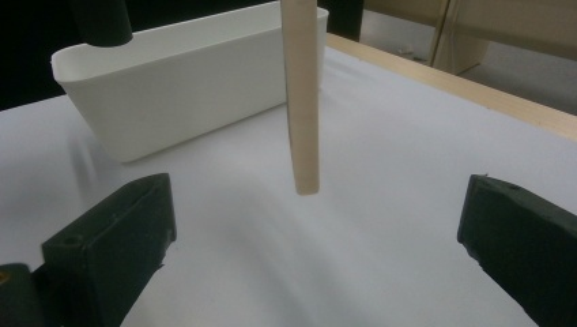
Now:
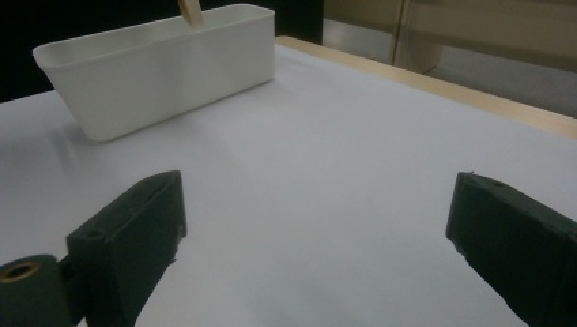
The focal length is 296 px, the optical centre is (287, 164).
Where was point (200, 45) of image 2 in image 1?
[239, 54]
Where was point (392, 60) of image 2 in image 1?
[432, 57]
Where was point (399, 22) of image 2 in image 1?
[444, 14]
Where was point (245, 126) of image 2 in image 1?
[286, 151]
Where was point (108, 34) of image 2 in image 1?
[135, 37]
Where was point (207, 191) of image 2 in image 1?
[241, 242]
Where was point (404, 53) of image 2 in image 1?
[447, 50]
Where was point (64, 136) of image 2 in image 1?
[84, 152]
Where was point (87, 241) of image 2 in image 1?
on the gripper
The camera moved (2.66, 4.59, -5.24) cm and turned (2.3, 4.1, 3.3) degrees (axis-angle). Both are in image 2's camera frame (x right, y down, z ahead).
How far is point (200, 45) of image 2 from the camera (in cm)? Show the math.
In image 1: (239, 54)
Lens distortion: small
With the camera's turn undone = (239, 54) rotated by (-2.3, -4.1, -3.3) degrees = (212, 69)
Parallax in y = 69 - 45 = 24 px
Pixels from centre = 69 - 164 = -95 px
Depth = (focal length * move down - pixels from centre * move ahead) / parallax = (296 * 4.59 - (-95) * (-5.24)) / 24 = (1358.64 - 497.8) / 24 = 860.84 / 24 = 35.9 cm
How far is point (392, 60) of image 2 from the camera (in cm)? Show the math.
In image 1: (432, 57)
Lens distortion: small
With the camera's turn undone = (432, 57) rotated by (-2.3, -4.1, -3.3) degrees = (399, 66)
Parallax in x = 399 - 392 = 7 px, too small to triangulate
Depth ≈ 181.8 cm
